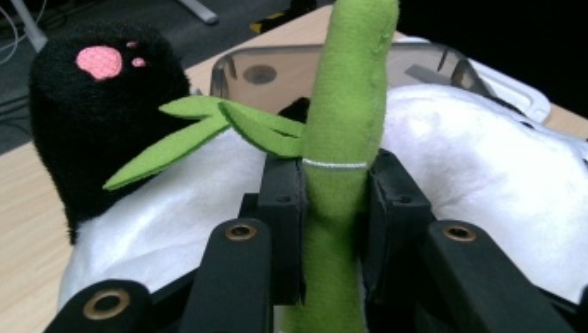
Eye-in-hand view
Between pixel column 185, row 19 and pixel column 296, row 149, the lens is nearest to pixel column 296, row 149.
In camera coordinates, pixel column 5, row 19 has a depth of 1.75m.
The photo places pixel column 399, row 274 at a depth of 0.08m.
